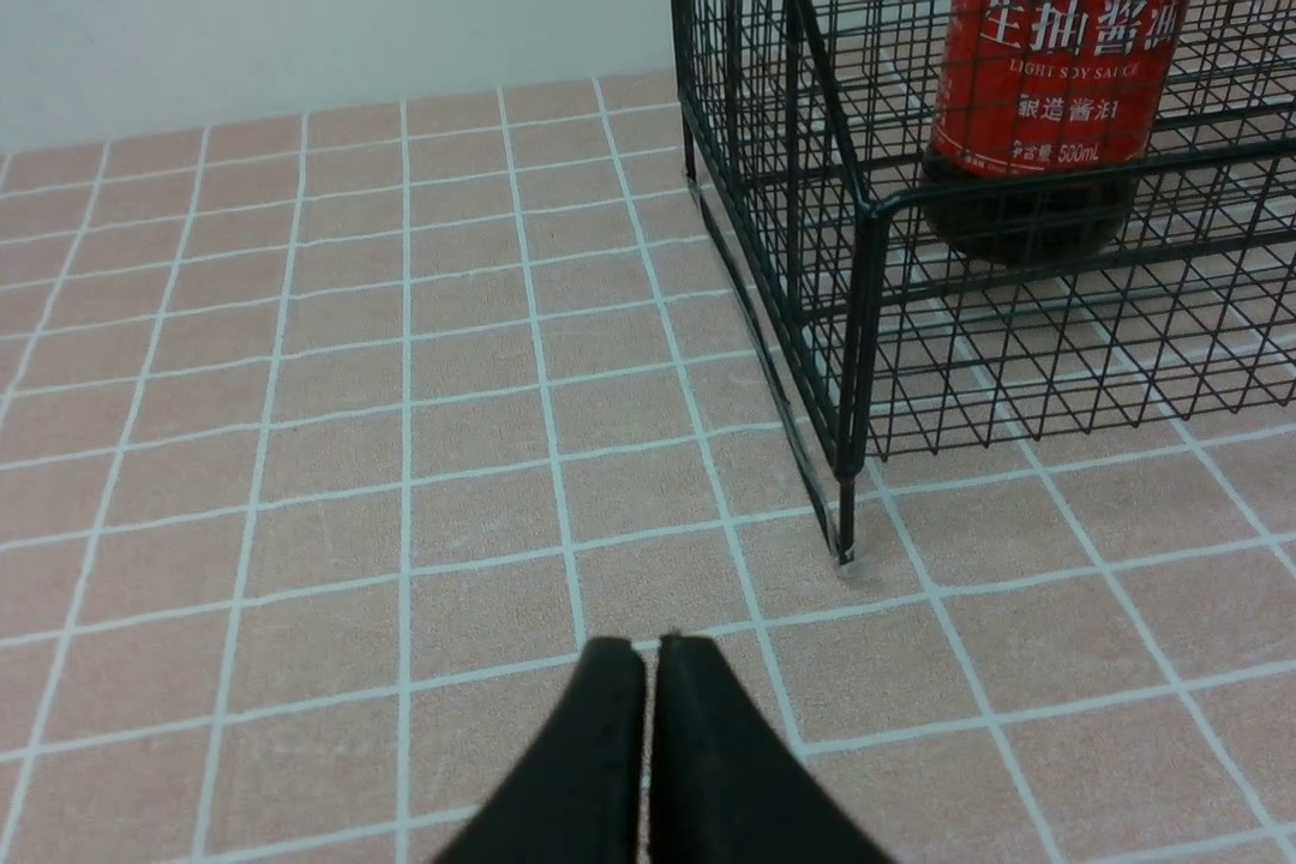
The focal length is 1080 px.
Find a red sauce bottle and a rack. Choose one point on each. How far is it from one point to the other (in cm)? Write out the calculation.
Red sauce bottle: pixel (1056, 64), depth ≈ 30.2 cm
Rack: pixel (949, 352), depth ≈ 35.3 cm
Difference across the image ≈ 7.7 cm
Depth difference = 35.3 - 30.2 = 5.1 cm
Straight-line distance = sqrt(difference across the image^2 + depth difference^2) = sqrt(7.7^2 + 5.1^2) = 9.2 cm
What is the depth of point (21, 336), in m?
0.418
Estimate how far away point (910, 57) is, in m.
0.506
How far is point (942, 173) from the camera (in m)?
0.356
